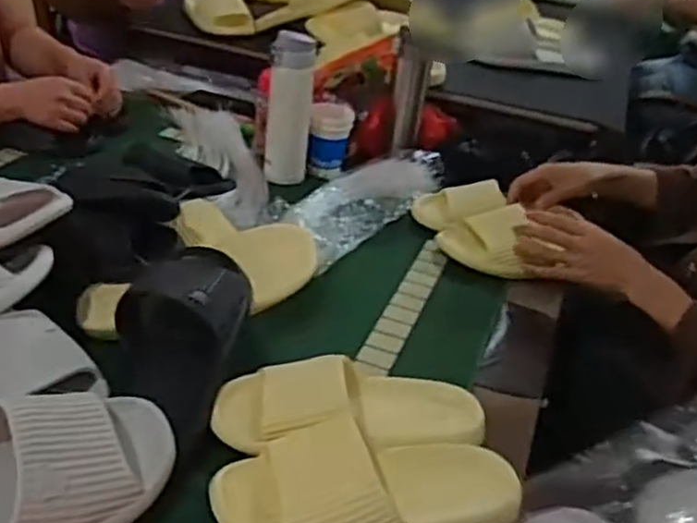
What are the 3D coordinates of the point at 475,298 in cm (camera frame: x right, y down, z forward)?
(15.6, 4.6, 92.5)

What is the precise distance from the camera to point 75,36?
1958 mm

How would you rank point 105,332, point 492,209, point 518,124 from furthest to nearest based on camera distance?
1. point 518,124
2. point 492,209
3. point 105,332

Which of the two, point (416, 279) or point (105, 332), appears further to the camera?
point (416, 279)

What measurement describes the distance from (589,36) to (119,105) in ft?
3.321

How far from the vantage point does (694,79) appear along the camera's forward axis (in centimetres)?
220.3

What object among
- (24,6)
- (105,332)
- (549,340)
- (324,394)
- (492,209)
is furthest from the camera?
(24,6)

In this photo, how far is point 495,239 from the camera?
3.234 feet

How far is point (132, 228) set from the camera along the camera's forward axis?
810 mm

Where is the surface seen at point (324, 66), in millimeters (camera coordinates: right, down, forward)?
(-42, -343, 1304)

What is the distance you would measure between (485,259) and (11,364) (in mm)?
584

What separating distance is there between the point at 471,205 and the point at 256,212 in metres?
0.304

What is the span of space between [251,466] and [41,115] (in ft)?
2.455

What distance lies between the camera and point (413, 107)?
1278 millimetres

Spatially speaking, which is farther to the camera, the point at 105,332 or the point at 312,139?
the point at 312,139

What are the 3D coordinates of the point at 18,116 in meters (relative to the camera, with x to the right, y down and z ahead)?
(-0.502, -0.220, 1.109)

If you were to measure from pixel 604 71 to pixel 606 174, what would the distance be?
51.6cm

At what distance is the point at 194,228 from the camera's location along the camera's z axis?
2.973ft

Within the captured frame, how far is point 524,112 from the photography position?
4.417ft

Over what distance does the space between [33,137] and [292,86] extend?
1.351ft

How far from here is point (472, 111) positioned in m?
1.372

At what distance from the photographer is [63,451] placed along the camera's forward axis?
53.2 centimetres

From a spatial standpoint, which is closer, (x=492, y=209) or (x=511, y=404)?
(x=511, y=404)
